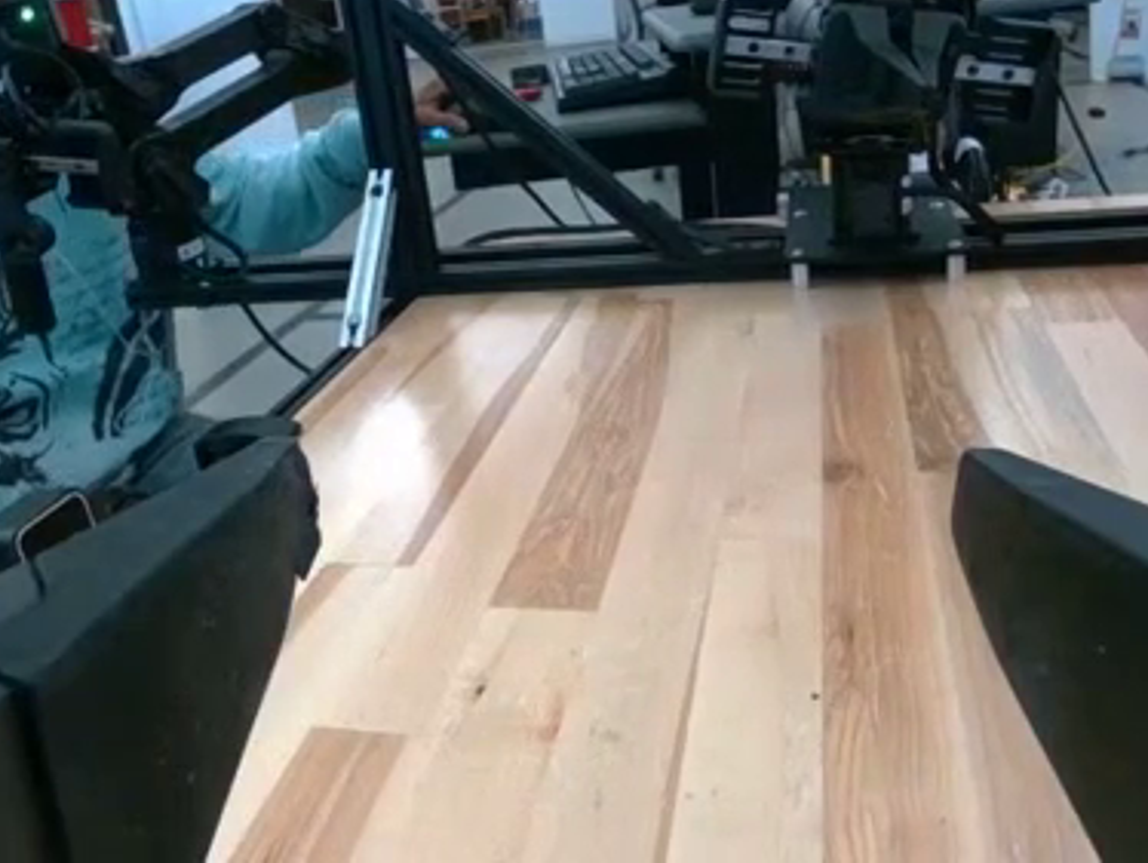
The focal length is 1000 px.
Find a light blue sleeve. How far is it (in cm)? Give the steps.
Position in the image: (290, 188)
Edge pixels: (280, 151), (309, 245)
Size in pixels = sqrt((309 - 280)^2 + (245 - 151)^2) = 98 px
True size ≈ 8.5 cm
Depth = focal length * true size / size in pixels = 1000 * 8.5 / 98 = 86.7 cm
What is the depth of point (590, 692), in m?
0.356
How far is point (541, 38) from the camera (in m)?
4.317
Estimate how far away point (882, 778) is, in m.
0.304
